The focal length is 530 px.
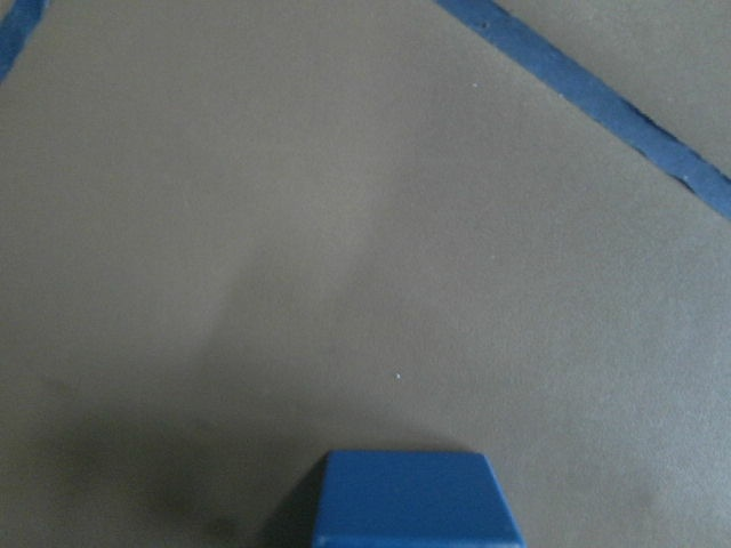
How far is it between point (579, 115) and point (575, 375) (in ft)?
0.265

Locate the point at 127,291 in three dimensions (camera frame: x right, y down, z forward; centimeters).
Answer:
(-7.7, 0.6, 16.9)

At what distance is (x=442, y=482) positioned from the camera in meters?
0.150

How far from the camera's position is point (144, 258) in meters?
0.168

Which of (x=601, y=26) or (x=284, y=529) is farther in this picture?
(x=284, y=529)

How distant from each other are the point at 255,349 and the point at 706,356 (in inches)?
5.65

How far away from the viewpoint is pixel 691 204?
16.2cm

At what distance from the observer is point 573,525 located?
174mm

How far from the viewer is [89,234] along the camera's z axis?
167 mm

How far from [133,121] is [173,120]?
0.041ft

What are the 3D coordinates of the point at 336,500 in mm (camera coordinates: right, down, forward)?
(-8, 60, 140)

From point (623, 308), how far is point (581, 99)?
0.066 m

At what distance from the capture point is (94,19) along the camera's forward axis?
160 millimetres

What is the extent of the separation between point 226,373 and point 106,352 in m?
0.040

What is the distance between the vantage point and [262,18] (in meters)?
0.159

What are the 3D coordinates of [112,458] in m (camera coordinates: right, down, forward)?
(-0.085, 0.062, 0.175)

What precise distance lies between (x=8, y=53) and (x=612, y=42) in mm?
183

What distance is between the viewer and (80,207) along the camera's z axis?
16.6 centimetres

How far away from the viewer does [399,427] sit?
0.172m
